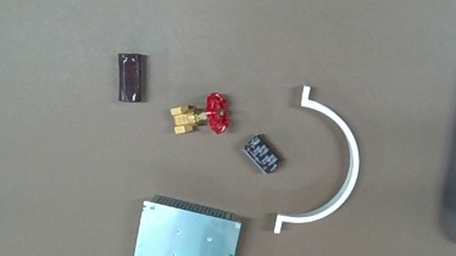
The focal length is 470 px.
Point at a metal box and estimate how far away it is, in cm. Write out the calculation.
Pixel: (185, 243)
Opposite edges: (139, 231), (236, 253)
Size in pixels = sqrt((236 - 139)^2 + (253 - 231)^2) = 99 px
True size ≈ 13.0 cm
Distance = focal length * true size / size in pixels = 470 * 13.0 / 99 = 61.7 cm
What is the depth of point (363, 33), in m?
0.606
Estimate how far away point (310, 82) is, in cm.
61.9
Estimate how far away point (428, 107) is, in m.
0.620
